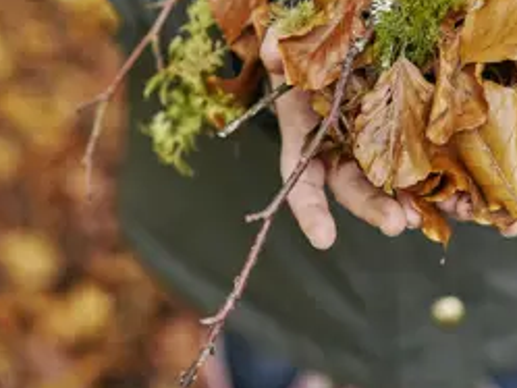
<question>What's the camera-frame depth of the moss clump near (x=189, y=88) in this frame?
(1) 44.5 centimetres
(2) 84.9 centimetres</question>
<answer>2</answer>
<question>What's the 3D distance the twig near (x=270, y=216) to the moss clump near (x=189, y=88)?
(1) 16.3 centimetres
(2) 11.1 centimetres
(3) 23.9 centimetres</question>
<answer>1</answer>
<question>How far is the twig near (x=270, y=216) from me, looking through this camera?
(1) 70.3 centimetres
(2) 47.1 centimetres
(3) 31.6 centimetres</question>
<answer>1</answer>
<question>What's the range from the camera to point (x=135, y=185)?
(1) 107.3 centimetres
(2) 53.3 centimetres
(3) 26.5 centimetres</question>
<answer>1</answer>
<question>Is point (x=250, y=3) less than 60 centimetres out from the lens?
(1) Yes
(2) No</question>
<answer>2</answer>
